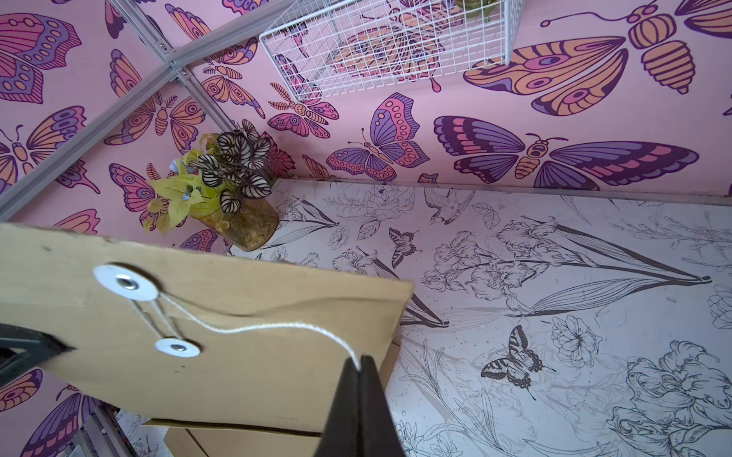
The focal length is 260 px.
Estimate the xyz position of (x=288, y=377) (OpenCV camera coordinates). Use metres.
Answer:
(-0.050, 0.088, 0.167)

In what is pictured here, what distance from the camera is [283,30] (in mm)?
486

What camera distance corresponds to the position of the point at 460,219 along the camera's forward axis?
54.2cm

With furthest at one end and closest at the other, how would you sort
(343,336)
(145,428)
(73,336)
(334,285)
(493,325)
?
(145,428) → (493,325) → (73,336) → (343,336) → (334,285)

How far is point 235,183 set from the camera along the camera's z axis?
0.568 m

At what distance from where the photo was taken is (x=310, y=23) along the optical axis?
45.7 cm

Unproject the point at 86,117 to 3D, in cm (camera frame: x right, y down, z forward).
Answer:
(-61.0, -22.5, 54.7)

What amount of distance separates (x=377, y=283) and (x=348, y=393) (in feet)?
0.114

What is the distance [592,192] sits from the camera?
1.600 feet

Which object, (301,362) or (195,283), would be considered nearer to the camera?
(195,283)

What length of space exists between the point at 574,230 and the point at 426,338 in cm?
30.1

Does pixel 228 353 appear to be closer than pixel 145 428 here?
Yes

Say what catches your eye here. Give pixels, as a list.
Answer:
- string (274, 326)

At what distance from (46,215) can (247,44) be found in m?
0.532

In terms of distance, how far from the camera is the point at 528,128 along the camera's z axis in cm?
45.7

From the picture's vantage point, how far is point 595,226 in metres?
0.443

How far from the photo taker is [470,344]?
415mm

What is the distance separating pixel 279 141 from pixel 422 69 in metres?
0.482
